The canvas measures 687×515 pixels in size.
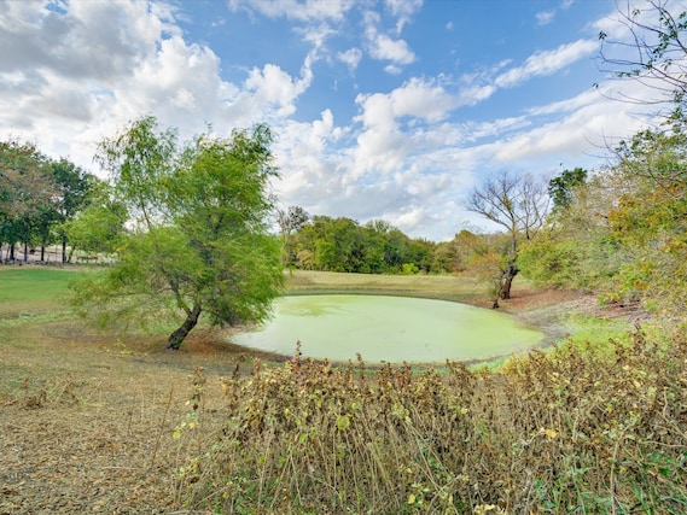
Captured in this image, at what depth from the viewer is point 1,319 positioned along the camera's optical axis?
12.3 metres

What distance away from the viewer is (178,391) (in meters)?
6.03

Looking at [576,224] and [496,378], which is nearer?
[496,378]

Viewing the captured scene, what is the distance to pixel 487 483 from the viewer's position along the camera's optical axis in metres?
2.34

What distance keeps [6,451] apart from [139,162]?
9.18 m

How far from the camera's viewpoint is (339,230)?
52.2 meters

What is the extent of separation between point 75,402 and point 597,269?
674 inches

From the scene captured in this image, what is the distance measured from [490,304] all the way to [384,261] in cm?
3068

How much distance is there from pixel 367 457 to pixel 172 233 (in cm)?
939

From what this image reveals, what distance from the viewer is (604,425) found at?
90.5 inches

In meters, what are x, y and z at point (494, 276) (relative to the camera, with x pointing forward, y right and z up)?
(24.29, 9.95, -1.27)

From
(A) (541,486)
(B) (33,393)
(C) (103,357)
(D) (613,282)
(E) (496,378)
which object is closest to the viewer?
(A) (541,486)

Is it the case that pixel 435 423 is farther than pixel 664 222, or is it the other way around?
pixel 664 222

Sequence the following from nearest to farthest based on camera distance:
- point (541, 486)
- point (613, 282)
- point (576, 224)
point (541, 486)
point (613, 282)
point (576, 224)

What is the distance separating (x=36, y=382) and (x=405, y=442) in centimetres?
546

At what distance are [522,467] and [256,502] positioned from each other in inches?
66.0

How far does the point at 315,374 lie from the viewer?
107 inches

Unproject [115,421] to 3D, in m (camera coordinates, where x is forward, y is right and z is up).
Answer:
(3.95, -2.34, -1.69)

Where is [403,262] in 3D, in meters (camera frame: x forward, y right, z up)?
(55.63, 9.07, -0.72)

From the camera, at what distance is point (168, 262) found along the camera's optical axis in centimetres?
985

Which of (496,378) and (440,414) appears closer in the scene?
(440,414)

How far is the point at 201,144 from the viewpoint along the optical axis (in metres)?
11.9

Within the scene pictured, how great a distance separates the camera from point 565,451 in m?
2.24
